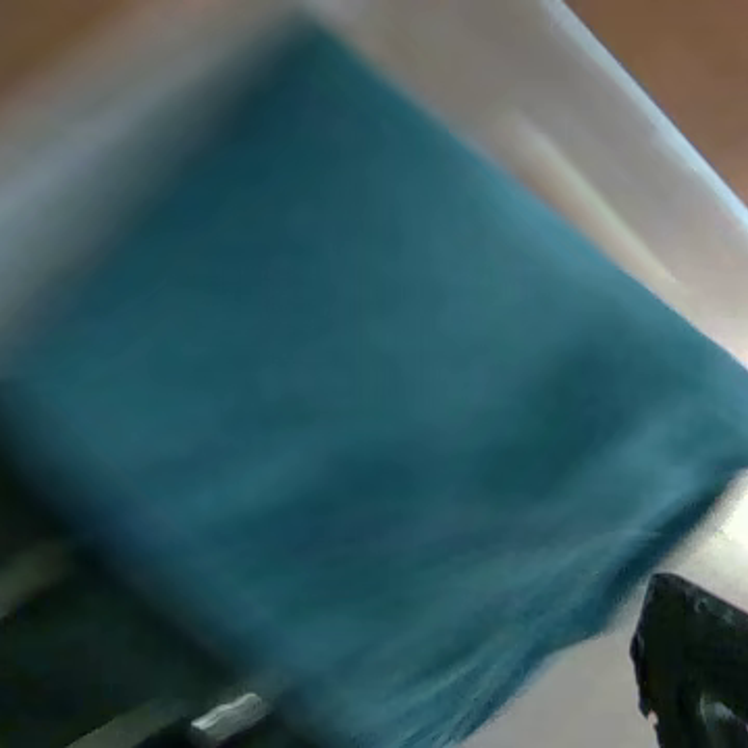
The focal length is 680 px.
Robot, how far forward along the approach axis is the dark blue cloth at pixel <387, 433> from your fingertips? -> Roughly 12.5 centimeters.
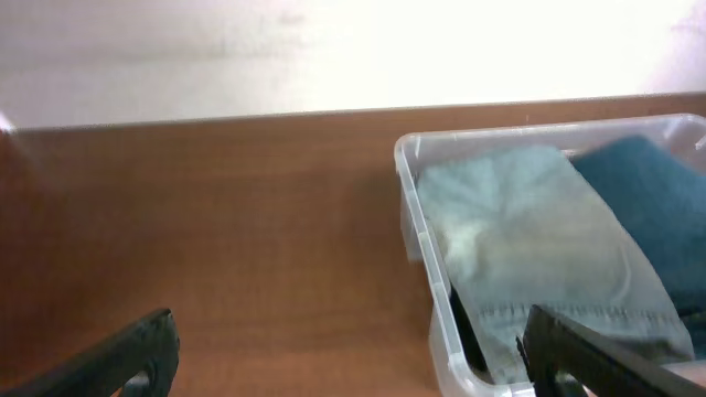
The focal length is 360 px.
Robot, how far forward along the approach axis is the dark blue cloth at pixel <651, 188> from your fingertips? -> Roughly 28.0 centimeters.
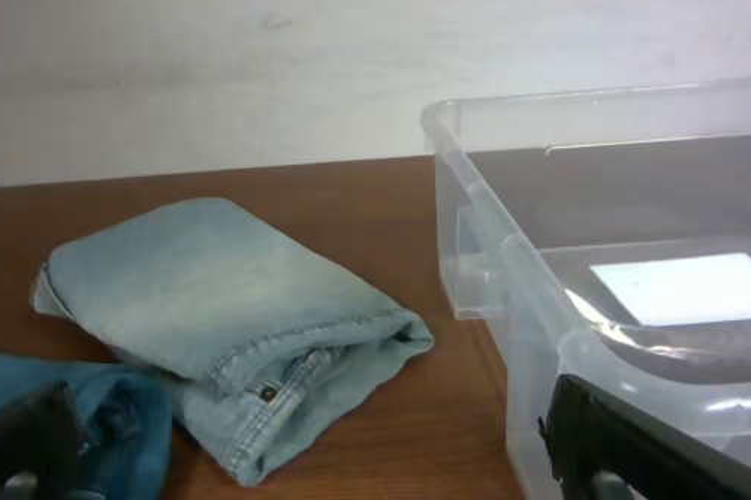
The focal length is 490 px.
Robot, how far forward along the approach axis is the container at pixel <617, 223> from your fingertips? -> Roughly 29.4 centimeters.
